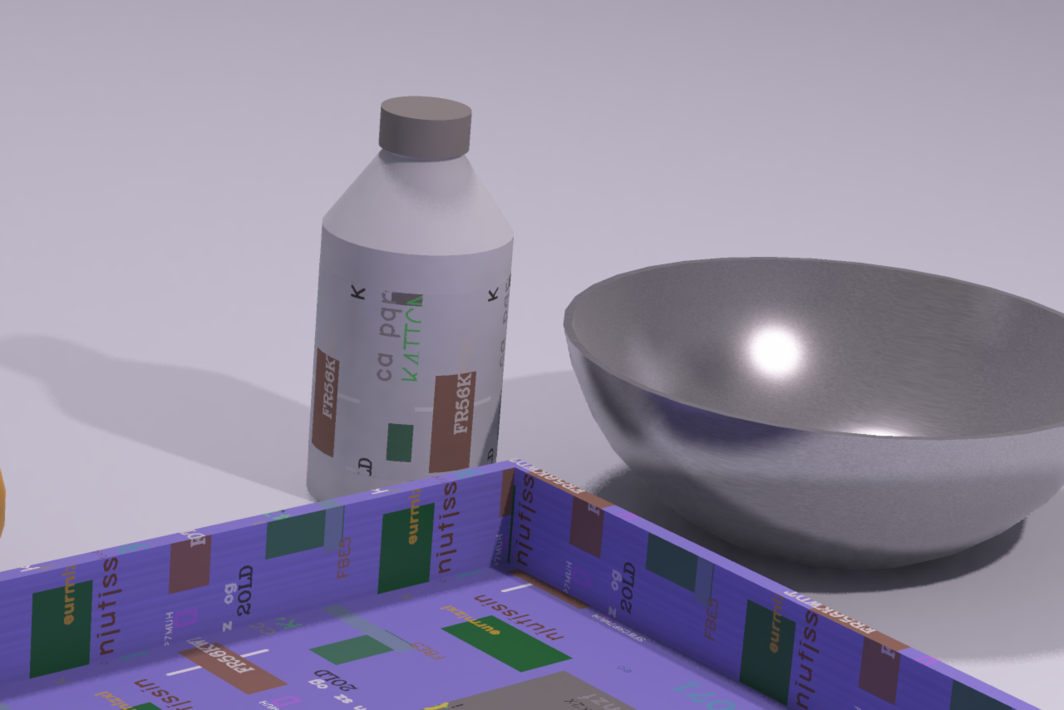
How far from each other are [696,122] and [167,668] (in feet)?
2.348

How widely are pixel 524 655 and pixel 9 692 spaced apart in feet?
0.517

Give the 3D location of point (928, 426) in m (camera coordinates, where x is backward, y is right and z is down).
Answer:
(-1.290, 0.140, 0.025)

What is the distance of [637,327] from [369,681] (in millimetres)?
240

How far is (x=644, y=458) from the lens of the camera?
118.3cm

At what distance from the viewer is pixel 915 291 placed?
1306 millimetres

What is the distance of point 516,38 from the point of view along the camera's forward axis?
1873 mm

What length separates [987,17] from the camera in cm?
200.3

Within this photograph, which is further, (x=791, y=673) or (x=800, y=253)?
(x=800, y=253)

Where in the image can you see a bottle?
(410,311)

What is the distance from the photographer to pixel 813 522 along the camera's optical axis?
1.162 meters

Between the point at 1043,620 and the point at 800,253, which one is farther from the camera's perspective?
the point at 800,253

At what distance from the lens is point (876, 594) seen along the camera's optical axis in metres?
1.187

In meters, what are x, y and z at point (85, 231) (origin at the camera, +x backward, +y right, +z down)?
(-1.498, -0.183, -0.050)

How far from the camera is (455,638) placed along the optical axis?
1117mm

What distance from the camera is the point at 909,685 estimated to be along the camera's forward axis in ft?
3.435

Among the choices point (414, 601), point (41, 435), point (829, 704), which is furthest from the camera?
point (41, 435)

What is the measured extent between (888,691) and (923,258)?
523mm
